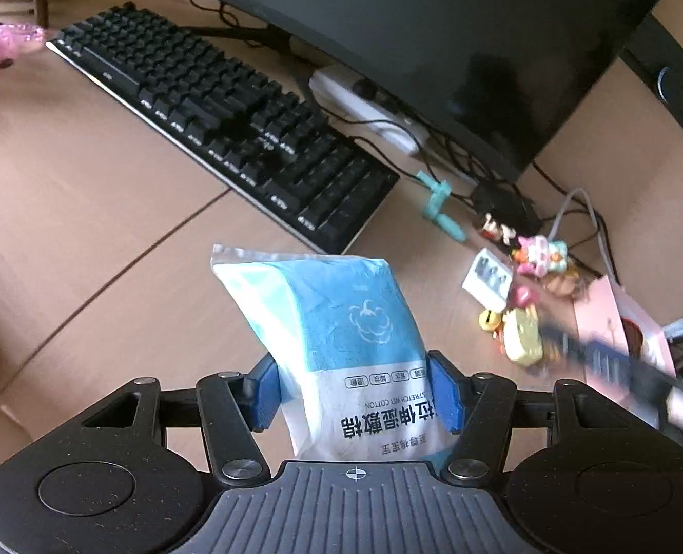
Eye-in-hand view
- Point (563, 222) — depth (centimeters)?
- ~51.9 cm.
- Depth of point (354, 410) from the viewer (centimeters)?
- ~11.6 cm.
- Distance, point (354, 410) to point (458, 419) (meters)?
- ~0.032 m.
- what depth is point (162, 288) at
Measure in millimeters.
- ~238 mm.
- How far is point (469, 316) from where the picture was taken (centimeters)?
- ~35.9 cm.
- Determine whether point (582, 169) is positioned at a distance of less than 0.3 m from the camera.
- No.
